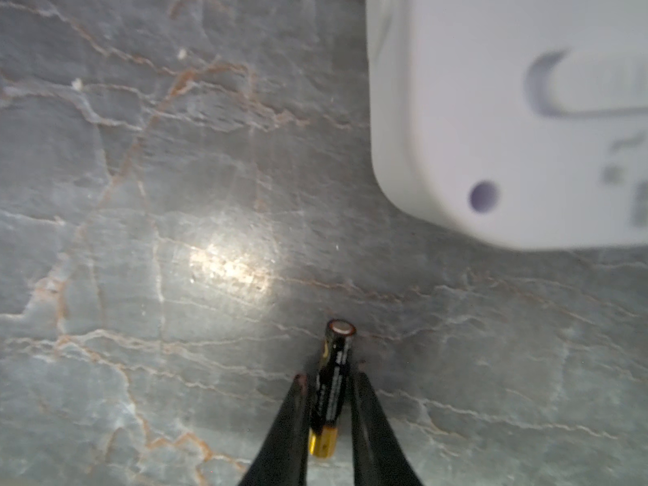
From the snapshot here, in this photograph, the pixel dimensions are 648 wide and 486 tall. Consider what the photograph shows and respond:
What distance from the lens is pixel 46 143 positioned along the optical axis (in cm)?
8.6

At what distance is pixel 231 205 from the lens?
8.7 centimetres

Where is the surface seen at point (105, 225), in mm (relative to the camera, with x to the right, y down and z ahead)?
(-72, -5, 90)

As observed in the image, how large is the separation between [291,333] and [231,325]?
21 millimetres

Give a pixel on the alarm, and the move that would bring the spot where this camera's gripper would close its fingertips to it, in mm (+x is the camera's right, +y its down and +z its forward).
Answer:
[547, 139], offset (28, -61, -60)

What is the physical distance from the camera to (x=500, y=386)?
0.311 ft

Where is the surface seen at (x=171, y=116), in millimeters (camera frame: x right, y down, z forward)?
(-46, -36, 82)

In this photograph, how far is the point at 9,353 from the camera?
10.2cm

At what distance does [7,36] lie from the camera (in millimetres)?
80

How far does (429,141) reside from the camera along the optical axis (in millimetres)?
37

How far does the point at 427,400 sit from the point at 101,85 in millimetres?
142

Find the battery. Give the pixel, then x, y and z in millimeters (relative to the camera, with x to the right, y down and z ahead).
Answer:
[332,389], at (3, 45, 91)

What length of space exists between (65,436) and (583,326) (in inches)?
7.53

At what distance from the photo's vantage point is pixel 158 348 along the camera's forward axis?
9.8cm

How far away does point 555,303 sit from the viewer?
8.8 cm

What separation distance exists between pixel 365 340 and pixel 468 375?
0.038 m
